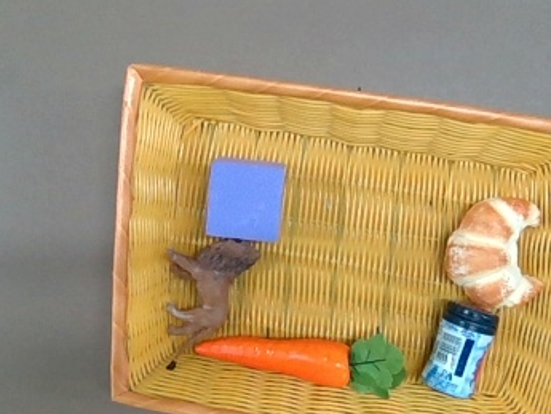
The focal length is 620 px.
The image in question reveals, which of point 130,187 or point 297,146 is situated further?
point 297,146

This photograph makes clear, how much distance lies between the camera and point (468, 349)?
50.9cm

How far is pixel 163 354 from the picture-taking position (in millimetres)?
556

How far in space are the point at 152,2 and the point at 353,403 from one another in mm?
395

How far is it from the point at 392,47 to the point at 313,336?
10.54 inches

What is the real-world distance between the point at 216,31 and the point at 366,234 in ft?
0.731

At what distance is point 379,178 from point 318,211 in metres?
0.062

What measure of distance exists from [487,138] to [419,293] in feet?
0.492

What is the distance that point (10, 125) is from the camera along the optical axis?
0.580 metres

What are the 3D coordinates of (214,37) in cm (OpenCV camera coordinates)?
(-5.2, -14.8, 56.4)

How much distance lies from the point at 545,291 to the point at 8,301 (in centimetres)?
48.7

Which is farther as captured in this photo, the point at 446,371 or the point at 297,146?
the point at 297,146

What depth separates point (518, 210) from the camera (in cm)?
51.4

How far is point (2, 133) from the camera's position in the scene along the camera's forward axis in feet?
1.905

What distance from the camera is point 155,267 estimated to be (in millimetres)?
546

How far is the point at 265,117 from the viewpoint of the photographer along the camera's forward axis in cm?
53.5

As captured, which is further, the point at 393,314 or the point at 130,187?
the point at 393,314

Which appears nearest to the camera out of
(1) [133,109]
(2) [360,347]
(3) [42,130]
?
(1) [133,109]

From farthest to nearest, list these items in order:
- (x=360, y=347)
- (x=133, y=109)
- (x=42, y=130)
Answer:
(x=42, y=130)
(x=360, y=347)
(x=133, y=109)

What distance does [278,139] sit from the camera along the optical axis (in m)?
0.559

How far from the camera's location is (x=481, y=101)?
1.796ft

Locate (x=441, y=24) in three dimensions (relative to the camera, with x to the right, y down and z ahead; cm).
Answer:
(14.6, -15.9, 54.9)

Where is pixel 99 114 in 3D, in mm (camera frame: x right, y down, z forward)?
(-156, -82, 573)
